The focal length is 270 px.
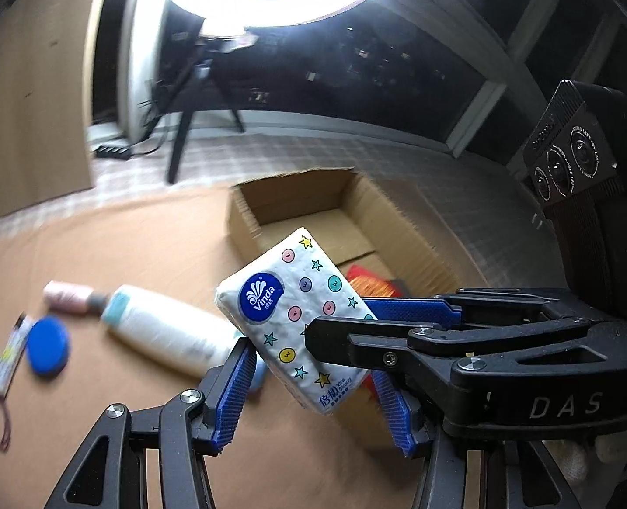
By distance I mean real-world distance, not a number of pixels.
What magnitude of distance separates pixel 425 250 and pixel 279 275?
213mm

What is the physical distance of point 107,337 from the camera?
16.6 centimetres

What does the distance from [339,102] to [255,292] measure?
0.53m

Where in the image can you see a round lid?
(47, 346)

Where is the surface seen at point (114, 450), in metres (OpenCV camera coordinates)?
(-0.053, 0.050, 0.041)

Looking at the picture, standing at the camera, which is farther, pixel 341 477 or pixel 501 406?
pixel 341 477

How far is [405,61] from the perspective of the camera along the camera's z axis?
0.46 meters

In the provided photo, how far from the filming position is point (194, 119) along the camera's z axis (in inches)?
15.09

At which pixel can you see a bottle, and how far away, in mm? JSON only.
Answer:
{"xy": [167, 330], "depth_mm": 169}

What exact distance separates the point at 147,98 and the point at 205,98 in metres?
0.12

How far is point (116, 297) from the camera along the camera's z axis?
17.3 centimetres

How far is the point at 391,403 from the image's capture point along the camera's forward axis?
79 millimetres

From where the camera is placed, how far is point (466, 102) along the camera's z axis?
2.069ft

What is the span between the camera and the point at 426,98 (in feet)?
1.89

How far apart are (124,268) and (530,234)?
1.00 meters

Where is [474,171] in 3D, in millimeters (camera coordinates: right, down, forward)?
(555, -295, 776)

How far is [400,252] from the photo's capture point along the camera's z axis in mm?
299

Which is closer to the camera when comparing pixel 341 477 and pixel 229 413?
pixel 229 413

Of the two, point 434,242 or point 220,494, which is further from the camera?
point 434,242
